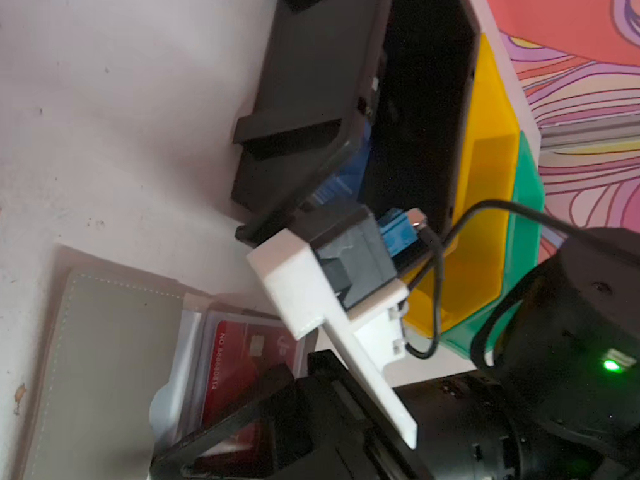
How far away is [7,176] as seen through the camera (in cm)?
14.0

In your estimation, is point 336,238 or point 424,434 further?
point 424,434

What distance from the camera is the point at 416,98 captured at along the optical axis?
1.075 ft

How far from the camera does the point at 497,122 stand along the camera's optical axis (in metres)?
0.396

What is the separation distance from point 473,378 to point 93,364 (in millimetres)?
176

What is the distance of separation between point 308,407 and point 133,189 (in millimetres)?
119

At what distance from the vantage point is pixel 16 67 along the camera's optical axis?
0.144 metres

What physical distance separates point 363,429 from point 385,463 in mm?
15

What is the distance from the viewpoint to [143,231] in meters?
0.185

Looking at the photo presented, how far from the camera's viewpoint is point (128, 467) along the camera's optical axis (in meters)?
0.176

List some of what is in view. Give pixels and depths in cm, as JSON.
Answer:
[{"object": "red plastic card", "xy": [238, 344], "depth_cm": 22.0}]

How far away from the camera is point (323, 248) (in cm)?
14.9

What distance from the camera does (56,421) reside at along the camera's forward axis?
15.1 centimetres

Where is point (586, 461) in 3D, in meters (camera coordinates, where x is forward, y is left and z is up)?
(0.208, -0.121, -0.097)

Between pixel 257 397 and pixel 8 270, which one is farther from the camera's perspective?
pixel 257 397

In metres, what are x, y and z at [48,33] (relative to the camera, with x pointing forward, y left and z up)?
(0.153, 0.104, 0.074)

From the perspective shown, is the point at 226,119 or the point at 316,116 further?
the point at 226,119

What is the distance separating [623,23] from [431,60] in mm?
477
